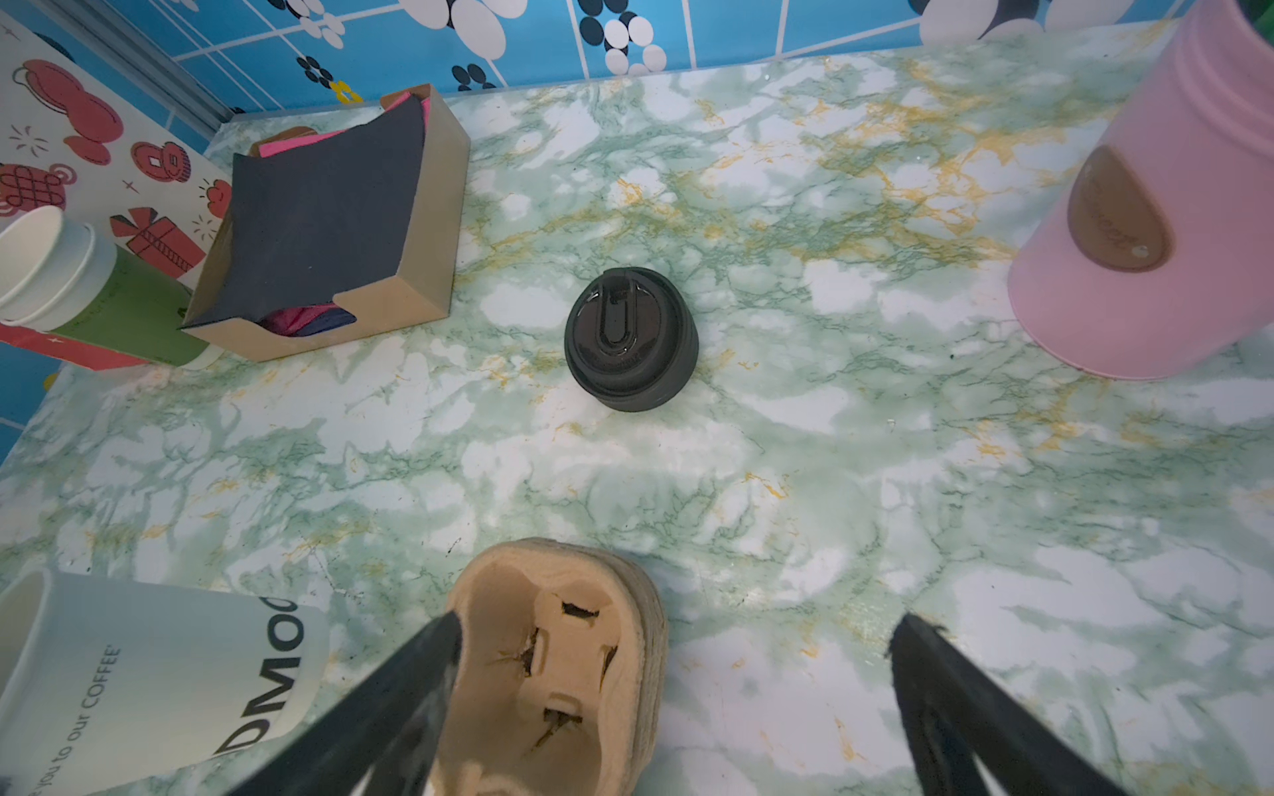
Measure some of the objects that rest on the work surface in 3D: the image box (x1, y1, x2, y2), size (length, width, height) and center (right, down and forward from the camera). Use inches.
- black plastic lid: [565, 268, 698, 411], [3.2, 3.1, 1.8], [-0.1, -1.3, 11.8] in

